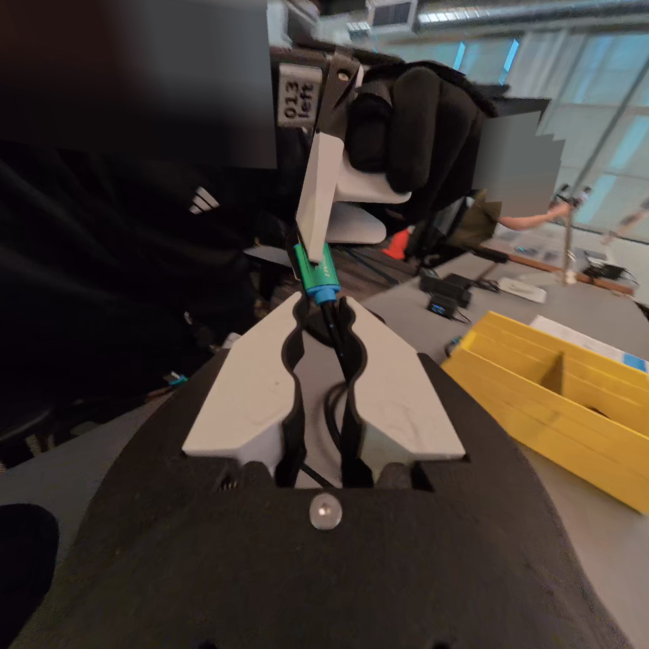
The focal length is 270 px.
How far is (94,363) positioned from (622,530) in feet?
2.046

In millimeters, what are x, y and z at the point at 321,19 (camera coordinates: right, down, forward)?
(-49, -4615, 4115)

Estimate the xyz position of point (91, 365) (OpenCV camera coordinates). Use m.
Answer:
(-0.253, 0.044, 0.296)

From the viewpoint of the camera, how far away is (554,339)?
49.1 cm

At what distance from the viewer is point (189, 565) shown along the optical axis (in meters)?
0.043

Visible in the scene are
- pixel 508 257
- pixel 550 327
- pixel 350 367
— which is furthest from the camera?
pixel 508 257

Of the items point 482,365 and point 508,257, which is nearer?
point 482,365

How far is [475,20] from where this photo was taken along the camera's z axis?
3.321 meters

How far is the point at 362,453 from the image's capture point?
0.252 ft

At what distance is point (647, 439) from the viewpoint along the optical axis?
0.300 meters

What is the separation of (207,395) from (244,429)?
0.056ft

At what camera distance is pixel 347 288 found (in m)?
2.653

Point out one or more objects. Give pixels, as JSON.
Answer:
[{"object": "yellow divided bin", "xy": [544, 389]}]

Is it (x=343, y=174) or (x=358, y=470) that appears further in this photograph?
(x=358, y=470)

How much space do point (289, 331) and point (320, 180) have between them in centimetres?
7.8

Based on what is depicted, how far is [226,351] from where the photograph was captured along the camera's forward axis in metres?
0.094

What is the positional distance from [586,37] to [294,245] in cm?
560.2

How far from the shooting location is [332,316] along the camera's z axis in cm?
12.9
